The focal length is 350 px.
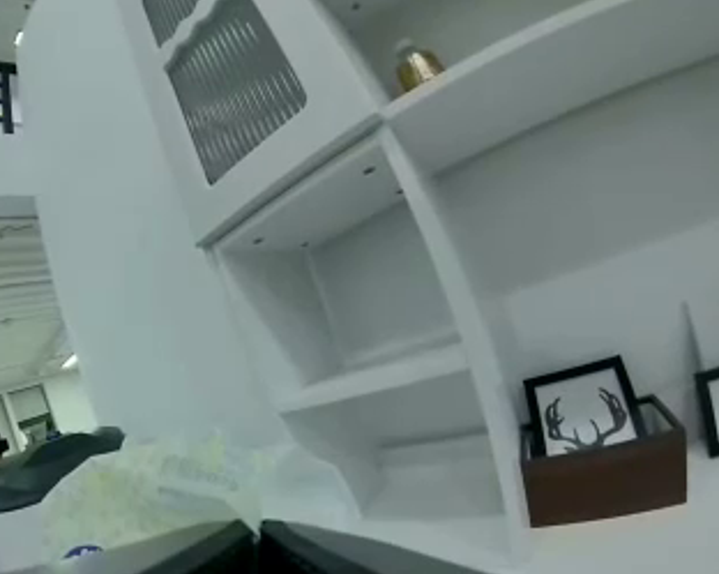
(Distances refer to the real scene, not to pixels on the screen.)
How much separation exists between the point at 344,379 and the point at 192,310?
61.0 cm

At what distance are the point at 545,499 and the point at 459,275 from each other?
295mm

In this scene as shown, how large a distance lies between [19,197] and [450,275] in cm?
213.2

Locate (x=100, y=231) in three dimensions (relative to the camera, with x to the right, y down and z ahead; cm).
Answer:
(-92.2, -24.3, 105.5)

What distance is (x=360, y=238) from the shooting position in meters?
0.636

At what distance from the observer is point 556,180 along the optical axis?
1.710ft

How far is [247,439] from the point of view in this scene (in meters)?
0.807

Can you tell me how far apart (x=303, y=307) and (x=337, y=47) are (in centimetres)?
38.6

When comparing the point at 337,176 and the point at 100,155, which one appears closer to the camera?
the point at 337,176

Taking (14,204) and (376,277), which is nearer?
(376,277)

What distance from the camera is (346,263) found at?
2.130ft

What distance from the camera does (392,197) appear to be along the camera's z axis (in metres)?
0.556

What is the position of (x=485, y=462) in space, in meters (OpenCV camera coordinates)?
(0.223, 0.281, 0.544)

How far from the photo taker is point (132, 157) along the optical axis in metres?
0.943

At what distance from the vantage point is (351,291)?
0.648 metres

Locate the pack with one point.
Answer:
(148, 482)

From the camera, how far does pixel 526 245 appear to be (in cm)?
54.3

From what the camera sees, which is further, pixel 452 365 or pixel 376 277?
pixel 376 277
